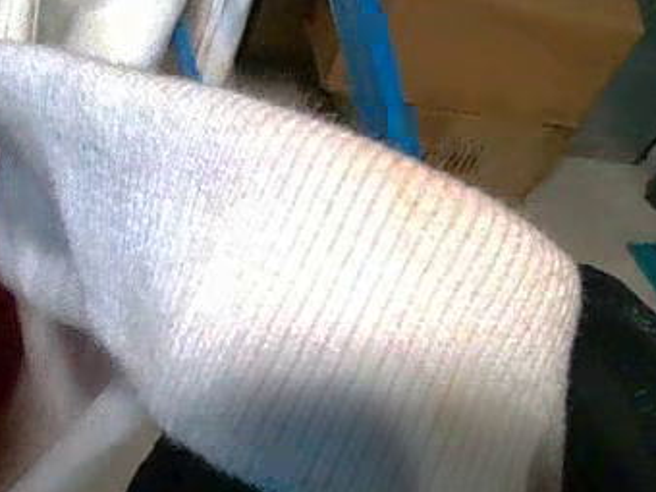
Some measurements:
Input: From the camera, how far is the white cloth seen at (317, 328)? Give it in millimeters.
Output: Along the camera's viewing axis, the white cloth seen at (317, 328) is 57 millimeters out.
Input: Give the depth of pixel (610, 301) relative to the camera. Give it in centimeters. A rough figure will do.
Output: Pixel (610, 301) lies at roughly 7 centimeters from the camera.
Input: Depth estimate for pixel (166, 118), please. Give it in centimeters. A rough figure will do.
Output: In camera coordinates, pixel (166, 118) has a depth of 6 centimeters.
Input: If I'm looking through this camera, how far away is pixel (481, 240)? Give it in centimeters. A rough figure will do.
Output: The z-distance from the camera to pixel (481, 240) is 6 centimeters.
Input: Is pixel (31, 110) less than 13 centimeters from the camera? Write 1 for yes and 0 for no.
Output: 1
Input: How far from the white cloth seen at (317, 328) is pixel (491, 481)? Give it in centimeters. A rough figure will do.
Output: In the real scene, pixel (491, 481) and the white cloth seen at (317, 328) are separated by 2 centimeters, point to point.
